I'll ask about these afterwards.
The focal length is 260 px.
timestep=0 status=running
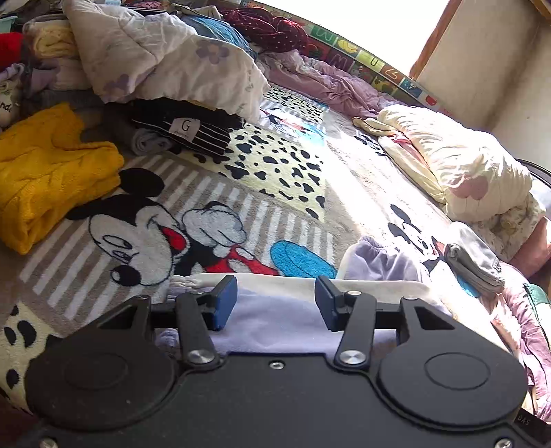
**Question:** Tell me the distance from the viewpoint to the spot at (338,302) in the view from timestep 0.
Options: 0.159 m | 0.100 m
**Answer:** 0.100 m

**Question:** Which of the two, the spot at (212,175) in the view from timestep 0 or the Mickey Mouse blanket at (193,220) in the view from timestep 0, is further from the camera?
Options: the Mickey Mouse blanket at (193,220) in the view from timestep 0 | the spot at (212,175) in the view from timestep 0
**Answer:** the spot at (212,175) in the view from timestep 0

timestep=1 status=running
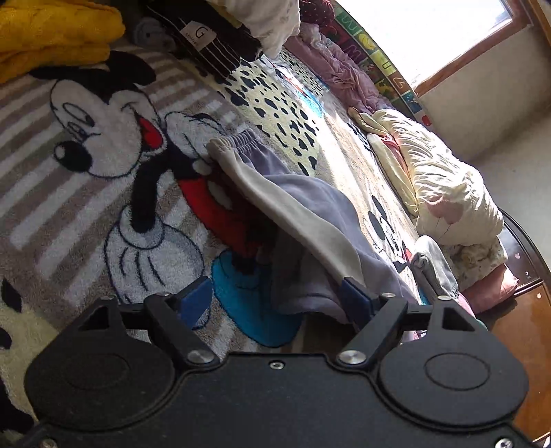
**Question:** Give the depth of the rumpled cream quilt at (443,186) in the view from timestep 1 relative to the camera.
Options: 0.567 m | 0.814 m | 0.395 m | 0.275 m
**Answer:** 0.814 m

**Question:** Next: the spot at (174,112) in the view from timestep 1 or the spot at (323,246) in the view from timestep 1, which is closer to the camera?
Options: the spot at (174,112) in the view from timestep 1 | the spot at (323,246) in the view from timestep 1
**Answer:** the spot at (323,246) in the view from timestep 1

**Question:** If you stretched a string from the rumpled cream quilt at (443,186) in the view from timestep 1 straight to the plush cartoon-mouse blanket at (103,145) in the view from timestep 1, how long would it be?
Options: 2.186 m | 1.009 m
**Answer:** 1.009 m

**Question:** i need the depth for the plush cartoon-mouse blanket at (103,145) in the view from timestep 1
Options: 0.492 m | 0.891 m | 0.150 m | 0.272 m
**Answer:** 0.150 m

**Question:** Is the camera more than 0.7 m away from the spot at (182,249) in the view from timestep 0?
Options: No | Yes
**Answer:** No

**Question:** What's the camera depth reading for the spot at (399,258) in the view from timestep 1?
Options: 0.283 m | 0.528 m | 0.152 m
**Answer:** 0.528 m

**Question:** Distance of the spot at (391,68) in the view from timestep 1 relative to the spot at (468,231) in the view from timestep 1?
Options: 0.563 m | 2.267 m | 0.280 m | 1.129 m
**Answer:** 1.129 m

